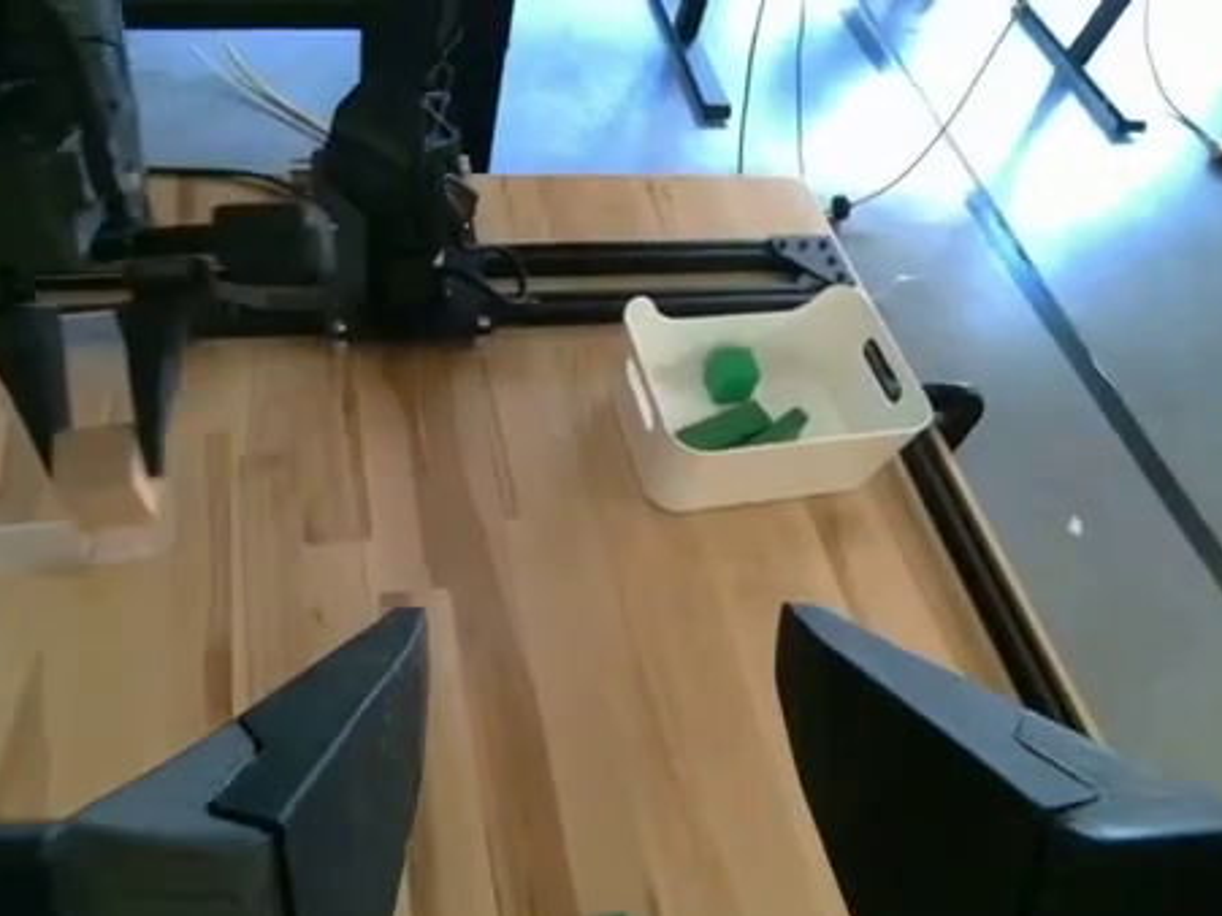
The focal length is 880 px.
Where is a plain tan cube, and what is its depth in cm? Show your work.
Pixel: (107, 489)
Edge pixels: (98, 425), (111, 527)
Size in pixels = sqrt((111 - 98)**2 + (527 - 425)**2) = 103 px
True size ~ 4.2 cm
Distance = focal length * true size / size in pixels = 880 * 4.2 / 103 = 35.9 cm
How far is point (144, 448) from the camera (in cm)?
34.9
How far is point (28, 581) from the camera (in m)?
0.52
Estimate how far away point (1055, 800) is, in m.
0.06
